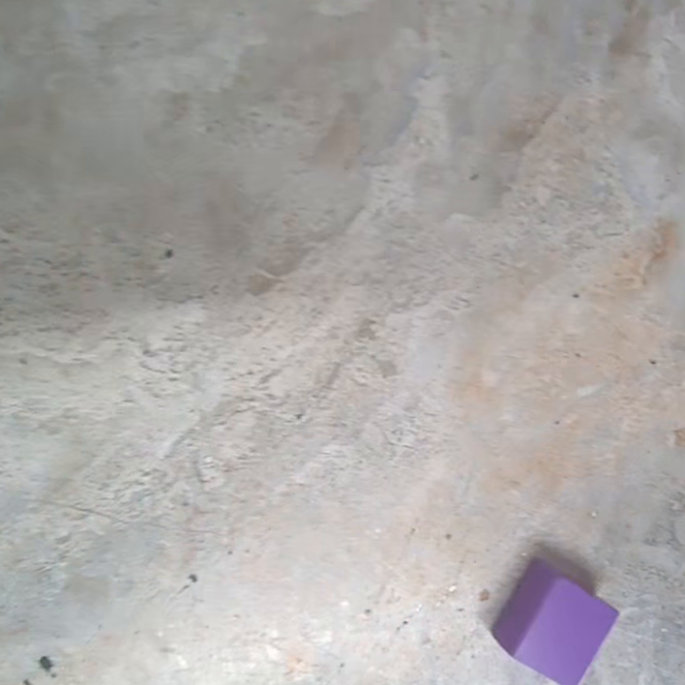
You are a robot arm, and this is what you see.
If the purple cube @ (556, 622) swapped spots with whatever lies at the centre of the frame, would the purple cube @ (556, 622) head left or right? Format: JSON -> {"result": "left"}
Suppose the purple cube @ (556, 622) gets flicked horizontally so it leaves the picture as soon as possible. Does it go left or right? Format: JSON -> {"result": "right"}
